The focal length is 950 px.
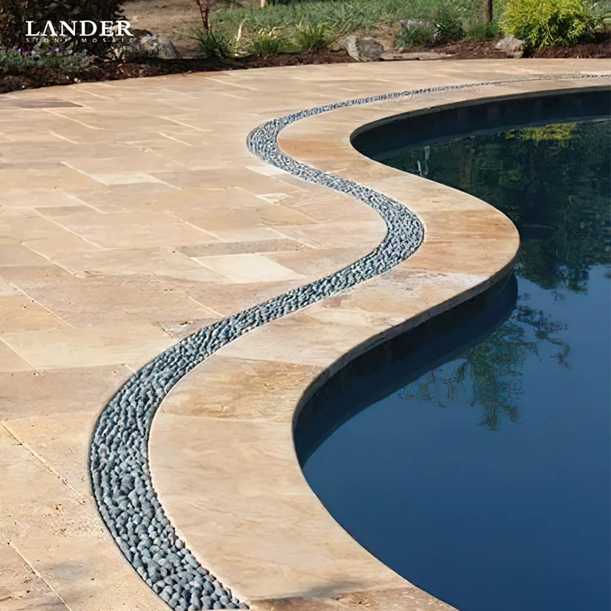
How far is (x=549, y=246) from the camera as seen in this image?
18.4 ft

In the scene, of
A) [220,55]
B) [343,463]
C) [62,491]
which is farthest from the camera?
[220,55]

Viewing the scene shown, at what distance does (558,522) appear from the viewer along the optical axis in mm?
2826

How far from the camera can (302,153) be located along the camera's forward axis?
697 centimetres

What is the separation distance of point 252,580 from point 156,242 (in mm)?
2915

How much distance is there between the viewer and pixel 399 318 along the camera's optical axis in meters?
3.87

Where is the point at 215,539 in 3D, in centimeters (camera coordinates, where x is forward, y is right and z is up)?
(241, -23, -60)

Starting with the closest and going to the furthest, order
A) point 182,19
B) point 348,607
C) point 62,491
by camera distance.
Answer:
point 348,607
point 62,491
point 182,19

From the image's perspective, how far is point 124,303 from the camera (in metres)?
4.07

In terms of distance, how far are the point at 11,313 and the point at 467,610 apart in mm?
2341

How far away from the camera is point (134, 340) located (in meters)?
3.70

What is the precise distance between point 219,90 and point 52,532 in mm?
8030

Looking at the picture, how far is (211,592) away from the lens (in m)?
2.21

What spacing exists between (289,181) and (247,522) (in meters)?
4.01

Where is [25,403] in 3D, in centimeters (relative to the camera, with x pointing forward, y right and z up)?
(316, -93, -33)

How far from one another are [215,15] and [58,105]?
27.1ft

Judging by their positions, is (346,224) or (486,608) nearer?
(486,608)

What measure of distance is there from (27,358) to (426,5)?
40.1ft

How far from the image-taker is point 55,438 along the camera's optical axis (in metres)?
2.92

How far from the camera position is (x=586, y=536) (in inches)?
109

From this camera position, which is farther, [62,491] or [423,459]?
[423,459]

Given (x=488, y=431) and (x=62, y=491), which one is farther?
(x=488, y=431)

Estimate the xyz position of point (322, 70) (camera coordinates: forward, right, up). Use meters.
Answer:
(11.41, 0.21, 2.83)
